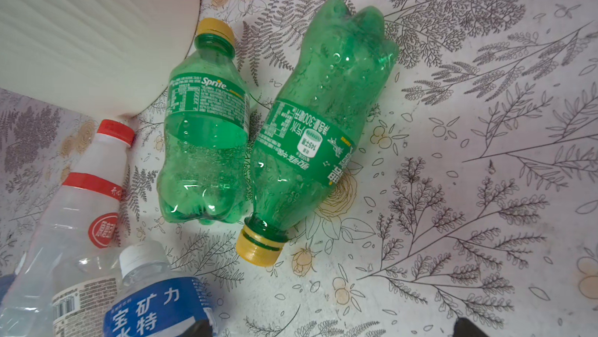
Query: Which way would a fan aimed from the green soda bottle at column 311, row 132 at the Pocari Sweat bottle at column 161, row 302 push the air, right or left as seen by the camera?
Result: left
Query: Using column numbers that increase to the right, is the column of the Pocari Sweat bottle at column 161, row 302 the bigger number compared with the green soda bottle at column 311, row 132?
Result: no
